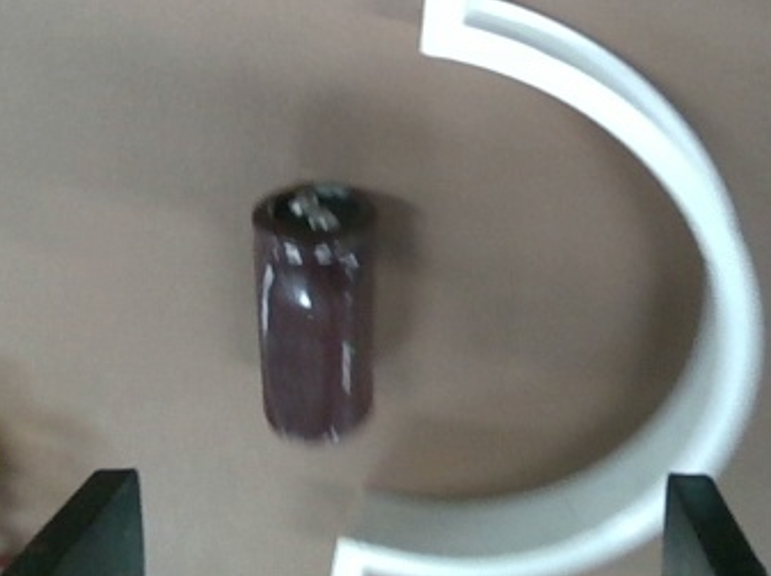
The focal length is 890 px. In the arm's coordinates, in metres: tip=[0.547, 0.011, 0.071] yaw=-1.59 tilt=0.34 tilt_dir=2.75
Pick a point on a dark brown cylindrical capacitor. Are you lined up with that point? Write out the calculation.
Dark brown cylindrical capacitor: at (310, 227)
Where the gripper would land: (456, 300)
Offset right in the image ≈ -0.032 m
Offset up in the image ≈ 0.030 m
Image right, in the arm's axes = (cos(yaw), sin(yaw)) = (cos(-1.59), sin(-1.59)) = (-0.019, -1.000)
Image up, in the arm's axes = (-sin(yaw), cos(yaw)) = (1.000, -0.019)
Move = offset right × image right + offset up × image up = -0.032 × (-0.019, -1.000) + 0.030 × (1.000, -0.019) = (0.031, 0.031) m
New position = tip + move = (0.547, 0.011) + (0.031, 0.031) = (0.578, 0.042) m
Length of the move = √(0.031² + 0.031²) = 0.044 m
Lined up (within 0.02 m)? 0.044 ≥ 0.02, so no
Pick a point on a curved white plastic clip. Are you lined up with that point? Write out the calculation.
Curved white plastic clip: at (566, 529)
Where the gripper would land: (456, 300)
Offset right in the image ≈ 0.031 m
Offset up in the image ≈ -0.061 m
Image right, in the arm's axes = (cos(yaw), sin(yaw)) = (cos(-1.59), sin(-1.59)) = (-0.019, -1.000)
Image up, in the arm's axes = (-sin(yaw), cos(yaw)) = (1.000, -0.019)
Move = offset right × image right + offset up × image up = 0.031 × (-0.019, -1.000) + (-0.061) × (1.000, -0.019) = (-0.062, -0.030) m
New position = tip + move = (0.547, 0.011) + (-0.062, -0.030) = (0.485, -0.019) m
Length of the move = √((-0.062)² + (-0.030)²) = 0.069 m
Lined up (within 0.02 m)? 0.069 ≥ 0.02, so no
